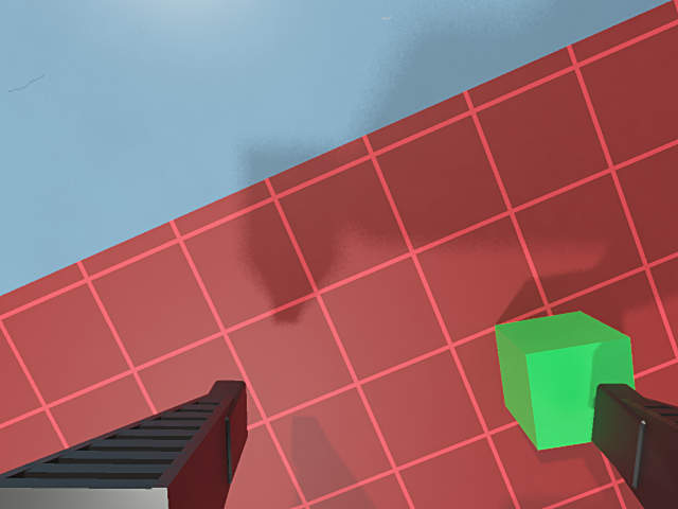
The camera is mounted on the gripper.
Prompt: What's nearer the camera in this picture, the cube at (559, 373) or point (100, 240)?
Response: the cube at (559, 373)

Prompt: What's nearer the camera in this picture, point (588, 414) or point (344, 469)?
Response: point (588, 414)

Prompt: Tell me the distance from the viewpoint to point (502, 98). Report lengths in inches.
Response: 5.9in

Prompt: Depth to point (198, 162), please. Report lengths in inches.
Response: 6.0in

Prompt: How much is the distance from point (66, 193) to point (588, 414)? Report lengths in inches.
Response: 6.6in

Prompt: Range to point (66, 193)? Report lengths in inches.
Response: 6.1in

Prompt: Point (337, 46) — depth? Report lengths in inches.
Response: 5.8in

